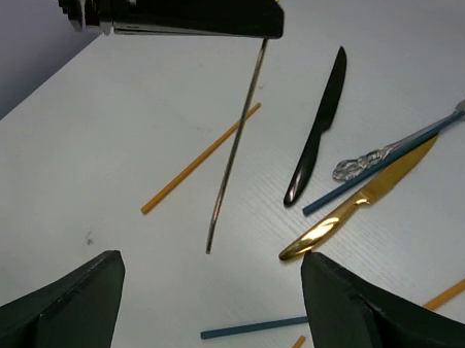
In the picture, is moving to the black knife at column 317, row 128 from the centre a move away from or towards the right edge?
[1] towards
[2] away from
1
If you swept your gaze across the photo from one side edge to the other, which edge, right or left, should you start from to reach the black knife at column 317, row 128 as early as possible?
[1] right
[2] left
1
